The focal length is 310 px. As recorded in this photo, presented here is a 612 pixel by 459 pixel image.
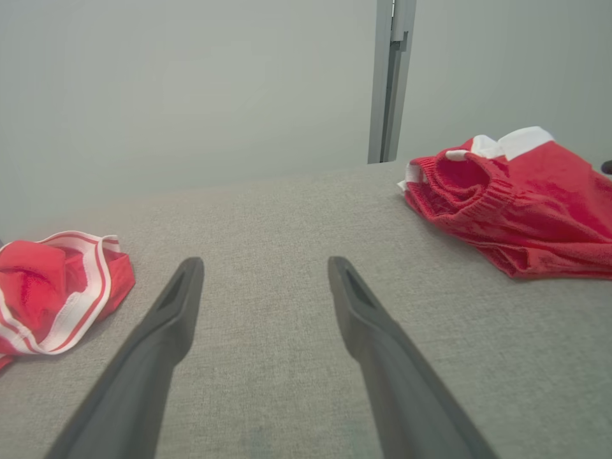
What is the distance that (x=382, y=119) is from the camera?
2.266ft

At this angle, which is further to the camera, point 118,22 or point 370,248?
point 118,22

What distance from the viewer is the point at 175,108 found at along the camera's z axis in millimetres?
597

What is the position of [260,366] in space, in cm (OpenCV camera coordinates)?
(-2.6, 7.9, 18.0)

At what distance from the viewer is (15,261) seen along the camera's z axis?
206mm

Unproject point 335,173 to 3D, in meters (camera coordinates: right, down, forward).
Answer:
(0.037, -0.071, 0.407)

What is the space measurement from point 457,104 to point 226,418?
747 mm

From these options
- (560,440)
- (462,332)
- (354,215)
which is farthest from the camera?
(354,215)

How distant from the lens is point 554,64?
68.4 centimetres

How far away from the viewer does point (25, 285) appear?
7.79 inches

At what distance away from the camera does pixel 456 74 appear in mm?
666

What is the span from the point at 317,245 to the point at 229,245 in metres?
0.078

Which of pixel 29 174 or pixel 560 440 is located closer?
pixel 560 440

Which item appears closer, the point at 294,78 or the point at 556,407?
the point at 556,407

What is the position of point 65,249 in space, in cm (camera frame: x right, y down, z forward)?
(-22.0, 1.9, 26.6)

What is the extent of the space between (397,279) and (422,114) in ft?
1.900

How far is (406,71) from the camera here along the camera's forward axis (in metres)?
0.648

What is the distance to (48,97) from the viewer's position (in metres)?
0.538

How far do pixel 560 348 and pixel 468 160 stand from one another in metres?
0.133

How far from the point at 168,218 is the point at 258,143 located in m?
0.378

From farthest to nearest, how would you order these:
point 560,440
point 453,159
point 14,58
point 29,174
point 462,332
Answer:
point 29,174 > point 14,58 > point 453,159 > point 462,332 > point 560,440

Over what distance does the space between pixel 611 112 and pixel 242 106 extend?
2.793 ft
